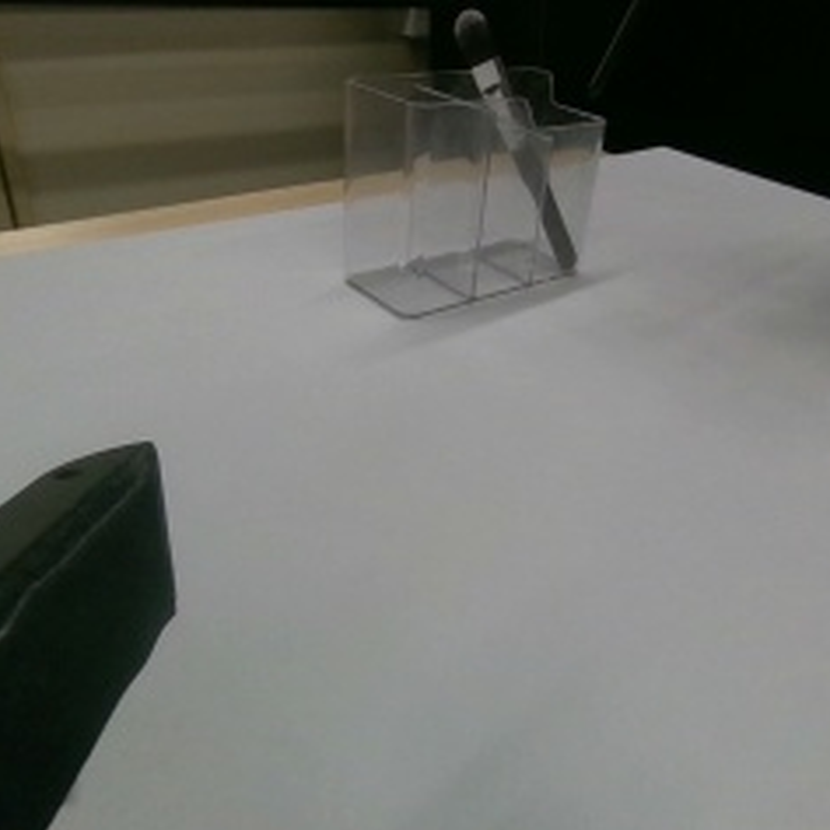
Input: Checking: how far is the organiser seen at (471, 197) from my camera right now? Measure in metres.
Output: 0.354 m
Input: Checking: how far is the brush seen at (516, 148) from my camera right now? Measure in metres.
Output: 0.356 m
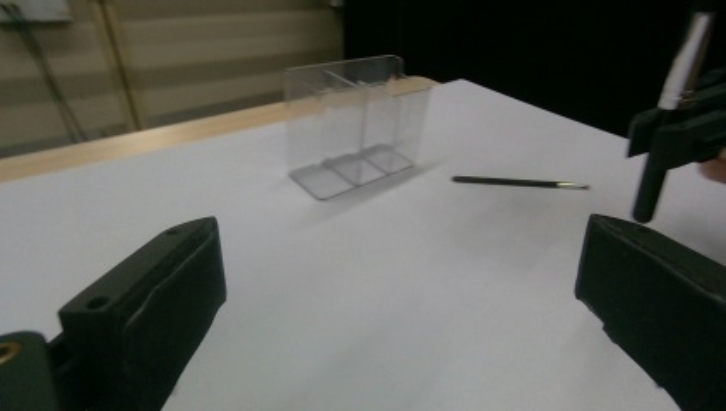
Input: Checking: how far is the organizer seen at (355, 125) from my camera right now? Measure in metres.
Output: 0.306 m
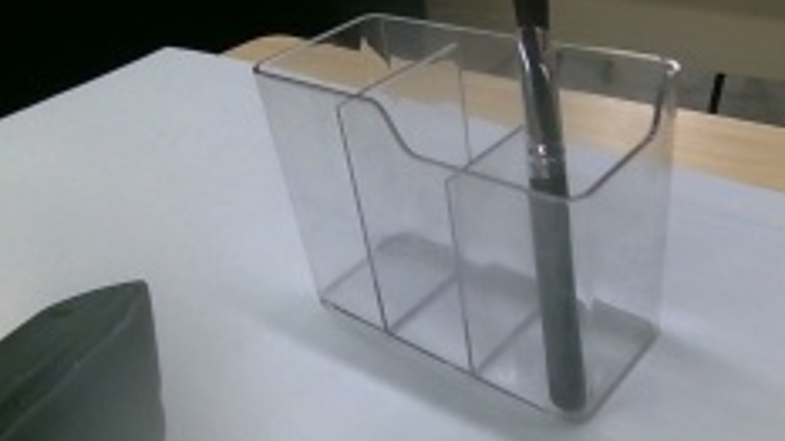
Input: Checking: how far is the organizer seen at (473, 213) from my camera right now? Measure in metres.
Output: 0.205 m
